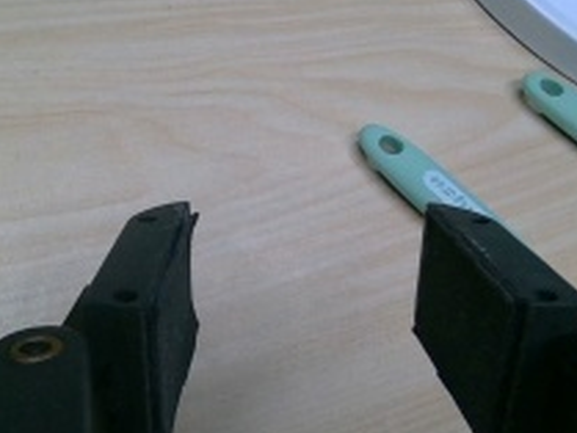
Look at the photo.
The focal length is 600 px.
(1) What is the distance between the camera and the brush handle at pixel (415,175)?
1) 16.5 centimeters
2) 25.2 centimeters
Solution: 1)
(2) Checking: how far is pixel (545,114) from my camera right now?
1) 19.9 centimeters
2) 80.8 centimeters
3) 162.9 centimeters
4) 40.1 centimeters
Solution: 1)
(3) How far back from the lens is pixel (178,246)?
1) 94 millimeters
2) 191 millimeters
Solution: 1)
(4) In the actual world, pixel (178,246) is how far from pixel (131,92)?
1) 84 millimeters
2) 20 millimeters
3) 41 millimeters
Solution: 1)
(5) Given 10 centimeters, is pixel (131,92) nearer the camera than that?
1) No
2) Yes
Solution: 1)
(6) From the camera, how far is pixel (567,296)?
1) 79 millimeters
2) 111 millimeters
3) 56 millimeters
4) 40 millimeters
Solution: 1)
